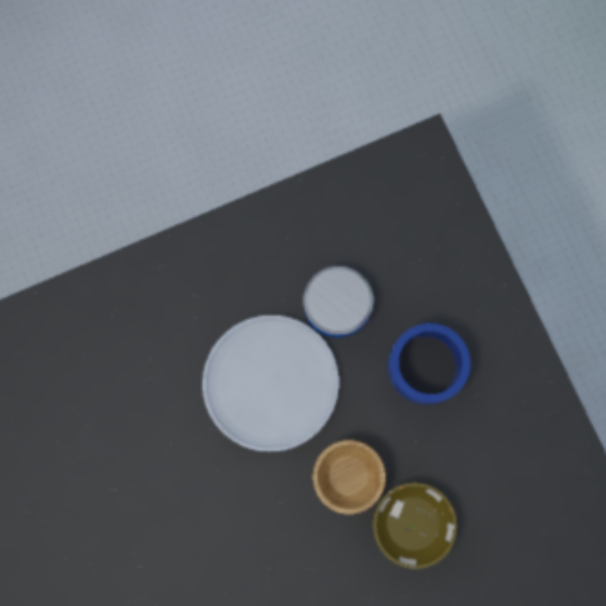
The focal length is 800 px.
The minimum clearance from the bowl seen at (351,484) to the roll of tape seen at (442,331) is 76 mm.
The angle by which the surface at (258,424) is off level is 0°.
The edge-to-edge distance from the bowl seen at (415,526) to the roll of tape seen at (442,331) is 95 mm.
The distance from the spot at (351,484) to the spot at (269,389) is 153 mm.
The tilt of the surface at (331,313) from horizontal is 0°.
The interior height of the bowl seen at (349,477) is 40 mm.
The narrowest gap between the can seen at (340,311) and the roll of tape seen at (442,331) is 45 mm.
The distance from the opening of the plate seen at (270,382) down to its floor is 11 mm.
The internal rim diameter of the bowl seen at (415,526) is 91 mm.
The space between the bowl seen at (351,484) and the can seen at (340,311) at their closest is 129 mm.
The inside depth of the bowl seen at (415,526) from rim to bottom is 24 mm.
